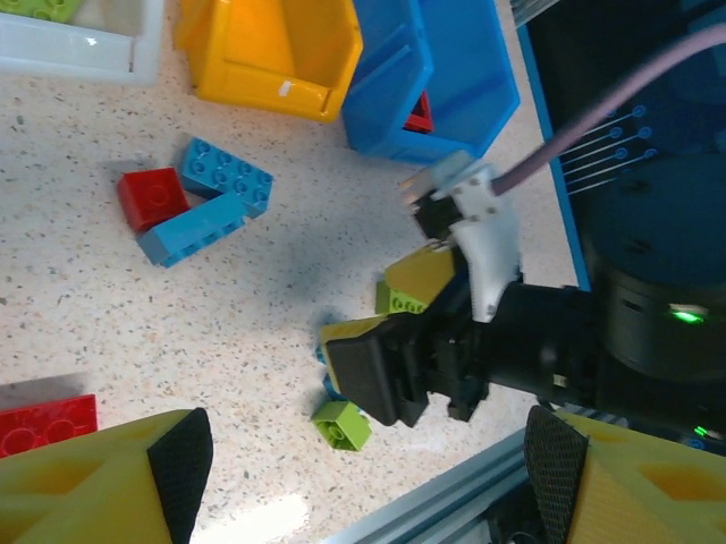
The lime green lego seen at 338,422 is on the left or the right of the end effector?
Left

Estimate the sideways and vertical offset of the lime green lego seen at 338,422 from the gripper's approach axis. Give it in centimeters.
2.2cm left; 16.4cm down

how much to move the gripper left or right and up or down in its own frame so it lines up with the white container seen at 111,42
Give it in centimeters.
14.9cm left; 7.6cm up

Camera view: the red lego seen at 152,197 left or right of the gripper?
Left

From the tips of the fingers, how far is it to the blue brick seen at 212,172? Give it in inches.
Approximately 10.0in

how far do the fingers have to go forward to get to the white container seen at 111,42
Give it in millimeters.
Approximately 211mm

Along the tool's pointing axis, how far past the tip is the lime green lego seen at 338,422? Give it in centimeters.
Approximately 16.2cm

